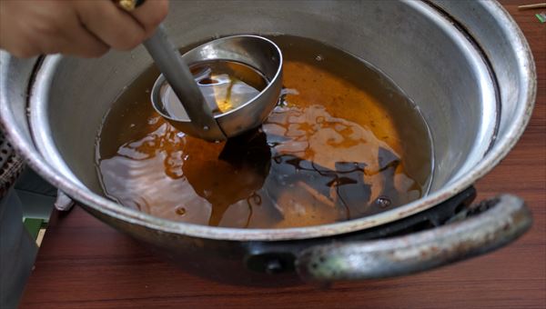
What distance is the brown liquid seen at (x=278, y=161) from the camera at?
19.6 in
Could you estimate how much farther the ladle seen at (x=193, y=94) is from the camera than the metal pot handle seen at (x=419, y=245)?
5.1 in
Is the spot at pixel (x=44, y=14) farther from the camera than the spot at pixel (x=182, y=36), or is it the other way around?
the spot at pixel (x=182, y=36)
